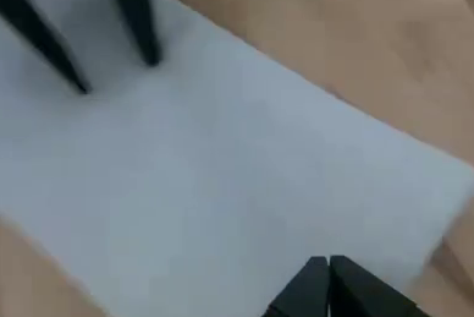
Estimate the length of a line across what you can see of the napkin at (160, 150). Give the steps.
Physical size ≈ 12.1 cm
Edges: (81, 287), (229, 33)
Size in pixels = √((229 − 81)² + (287 − 33)²) = 294 px
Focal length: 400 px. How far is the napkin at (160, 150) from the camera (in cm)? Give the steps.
Distance from the camera = focal length × physical size ÷ size in pixels = 400 × 12.1 ÷ 294 = 16.5 cm
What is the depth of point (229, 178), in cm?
15.4
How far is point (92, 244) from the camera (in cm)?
15.1
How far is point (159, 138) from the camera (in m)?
0.161
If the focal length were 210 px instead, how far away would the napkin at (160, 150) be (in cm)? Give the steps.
Distance from the camera = focal length × physical size ÷ size in pixels = 210 × 12.1 ÷ 294 = 8.6 cm
